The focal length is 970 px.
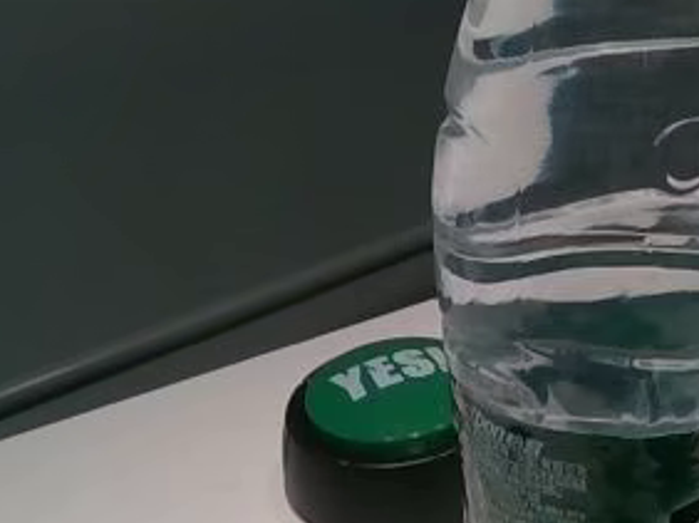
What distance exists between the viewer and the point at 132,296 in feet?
2.781

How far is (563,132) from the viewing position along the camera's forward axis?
0.148 metres

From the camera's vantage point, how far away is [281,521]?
0.318 meters

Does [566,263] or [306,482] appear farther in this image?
[306,482]

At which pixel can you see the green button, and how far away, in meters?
(385, 439), 0.292 meters

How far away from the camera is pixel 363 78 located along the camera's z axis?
883 mm

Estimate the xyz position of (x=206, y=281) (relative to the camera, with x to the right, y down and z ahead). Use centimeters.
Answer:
(-12.2, 1.8, 87.5)

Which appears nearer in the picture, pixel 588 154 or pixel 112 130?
pixel 588 154

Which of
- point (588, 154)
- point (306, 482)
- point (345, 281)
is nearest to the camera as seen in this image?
point (588, 154)

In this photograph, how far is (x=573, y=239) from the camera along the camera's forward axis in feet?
0.498

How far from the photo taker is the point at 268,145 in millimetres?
861

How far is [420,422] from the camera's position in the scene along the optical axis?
29.6 cm

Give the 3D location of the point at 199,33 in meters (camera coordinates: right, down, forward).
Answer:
(-0.117, -0.181, 0.801)

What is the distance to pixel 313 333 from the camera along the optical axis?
0.748m

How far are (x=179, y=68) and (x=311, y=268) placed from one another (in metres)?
0.193

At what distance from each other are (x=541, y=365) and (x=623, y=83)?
0.158 feet

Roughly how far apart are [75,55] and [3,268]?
17.5cm

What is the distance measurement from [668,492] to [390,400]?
0.151 metres
